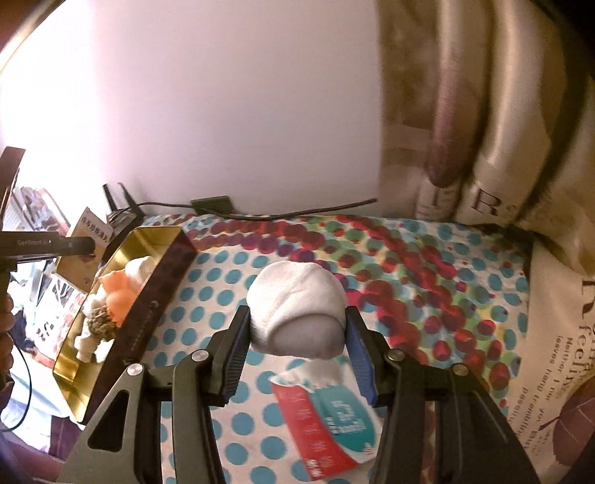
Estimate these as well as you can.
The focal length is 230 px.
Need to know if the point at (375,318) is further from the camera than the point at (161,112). No
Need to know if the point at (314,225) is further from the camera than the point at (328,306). Yes
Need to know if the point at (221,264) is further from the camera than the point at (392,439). Yes
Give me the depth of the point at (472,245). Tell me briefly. About 24.9 centimeters.
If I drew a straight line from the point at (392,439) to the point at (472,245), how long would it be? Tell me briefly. Just about 30.9 centimeters.
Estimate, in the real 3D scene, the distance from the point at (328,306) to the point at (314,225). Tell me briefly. 24.3 centimeters
